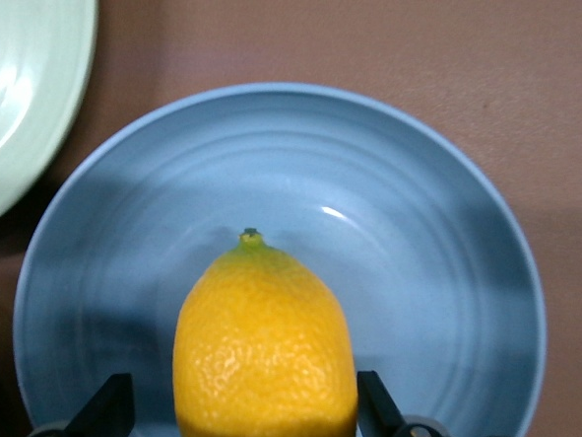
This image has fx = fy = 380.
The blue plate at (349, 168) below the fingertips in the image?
no
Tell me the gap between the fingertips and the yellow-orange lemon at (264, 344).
around 6.9 centimetres
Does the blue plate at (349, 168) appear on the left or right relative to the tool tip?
right
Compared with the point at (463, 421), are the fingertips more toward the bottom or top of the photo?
top
